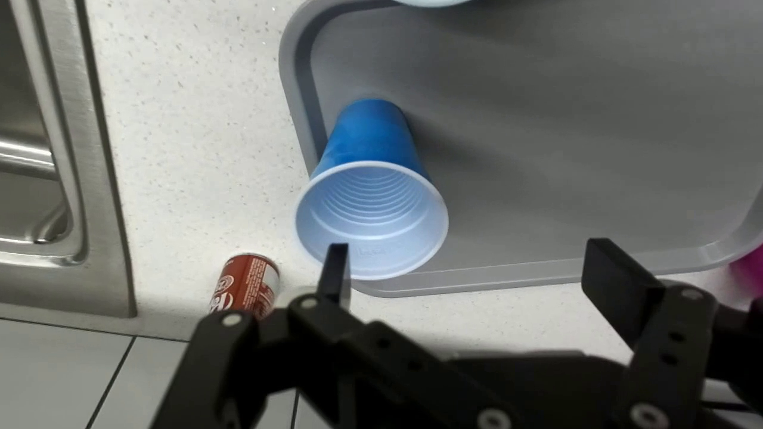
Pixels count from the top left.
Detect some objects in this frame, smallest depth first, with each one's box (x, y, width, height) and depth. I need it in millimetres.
1. blue plastic cup: [295, 99, 153, 181]; 325 mm
2. gray tray: [280, 0, 483, 297]; 348 mm
3. brown soda can: [209, 254, 71, 66]; 408 mm
4. stainless steel sink: [0, 0, 135, 317]; 437 mm

